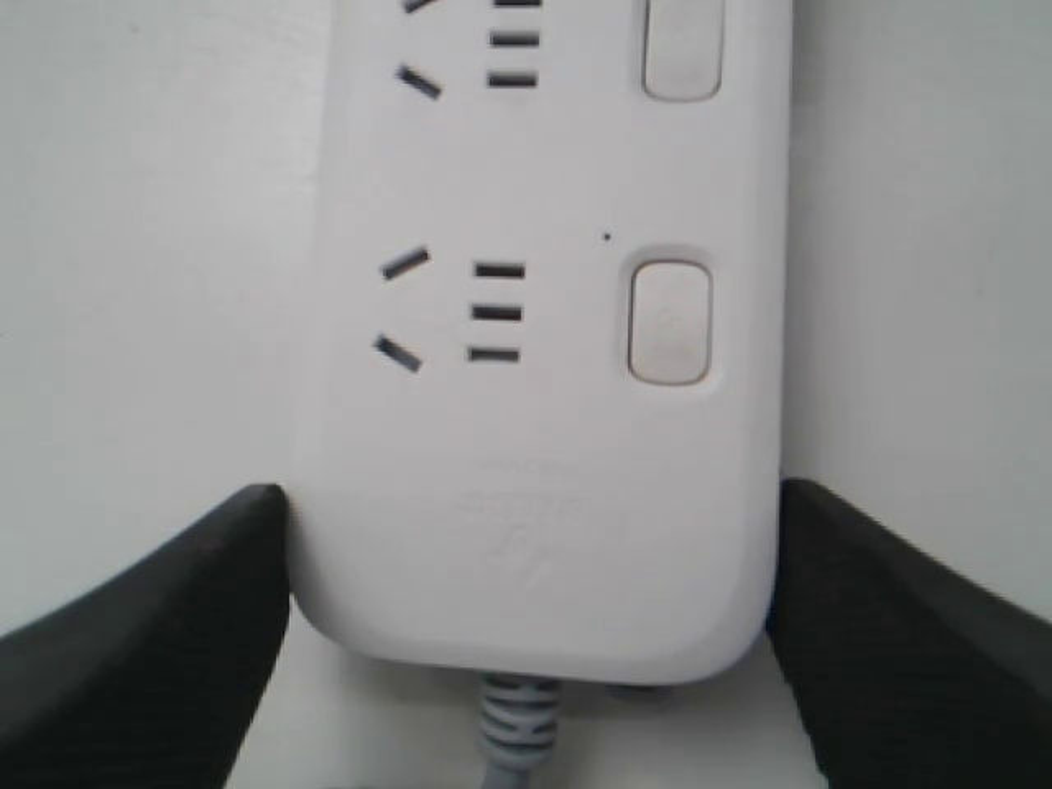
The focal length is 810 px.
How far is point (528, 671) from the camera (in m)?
0.109
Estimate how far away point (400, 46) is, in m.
0.125
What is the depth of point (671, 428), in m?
0.110
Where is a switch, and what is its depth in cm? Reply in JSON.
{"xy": [684, 28], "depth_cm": 12.0}
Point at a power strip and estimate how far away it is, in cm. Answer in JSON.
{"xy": [535, 477], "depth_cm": 11.1}
